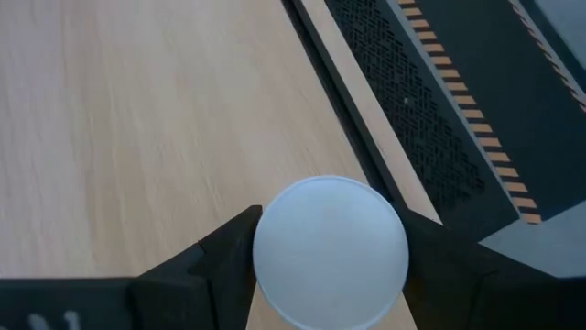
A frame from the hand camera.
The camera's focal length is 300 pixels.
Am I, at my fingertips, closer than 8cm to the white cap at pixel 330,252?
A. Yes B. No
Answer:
A
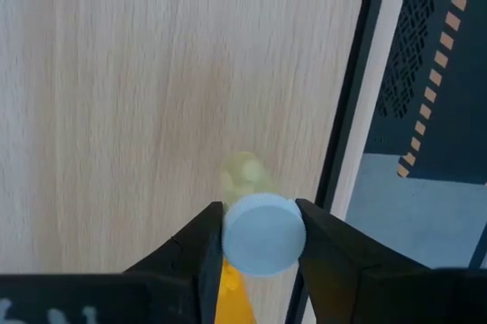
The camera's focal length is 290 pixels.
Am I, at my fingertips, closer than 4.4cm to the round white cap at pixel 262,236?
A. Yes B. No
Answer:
A
